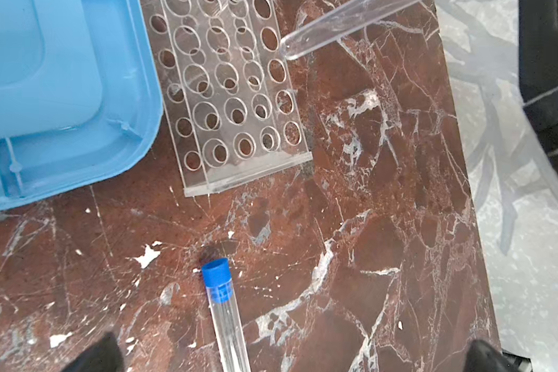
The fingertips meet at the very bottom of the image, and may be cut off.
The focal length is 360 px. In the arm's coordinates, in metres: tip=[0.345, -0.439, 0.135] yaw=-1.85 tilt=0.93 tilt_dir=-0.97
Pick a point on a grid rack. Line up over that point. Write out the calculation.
Grid rack: pixel (223, 63)
Spot straight below the gripper: (132, 303)
Error right in the picture ≈ 0.043 m
Error up in the picture ≈ 0.134 m
Picture right, in the arm's axes = (cos(yaw), sin(yaw)) = (cos(-1.85), sin(-1.85)) = (-0.276, -0.961)
Picture up, in the arm's axes = (-sin(yaw), cos(yaw)) = (0.961, -0.276)
Move = error right * picture right + error up * picture up = 0.043 * (-0.276, -0.961) + 0.134 * (0.961, -0.276) = (0.117, -0.078) m
Target = tip + move = (0.345, -0.439) + (0.117, -0.078) = (0.462, -0.517) m
Length of the move = sqrt(0.117^2 + (-0.078)^2) = 0.141 m
Lined up before the move (within 0.02 m)? 0.141 >= 0.02, so no
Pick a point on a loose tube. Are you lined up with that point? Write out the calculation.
Loose tube: pixel (232, 352)
Spot straight below the gripper: (132, 303)
Error right in the picture ≈ 0.056 m
Error up in the picture ≈ -0.031 m
Picture right, in the arm's axes = (cos(yaw), sin(yaw)) = (cos(-1.85), sin(-1.85)) = (-0.276, -0.961)
Picture up, in the arm's axes = (-sin(yaw), cos(yaw)) = (0.961, -0.276)
Move = error right * picture right + error up * picture up = 0.056 * (-0.276, -0.961) + (-0.031) * (0.961, -0.276) = (-0.045, -0.045) m
Target = tip + move = (0.345, -0.439) + (-0.045, -0.045) = (0.300, -0.484) m
Length of the move = sqrt((-0.045)^2 + (-0.045)^2) = 0.064 m
Lined up (within 0.02 m)? 0.064 >= 0.02, so no
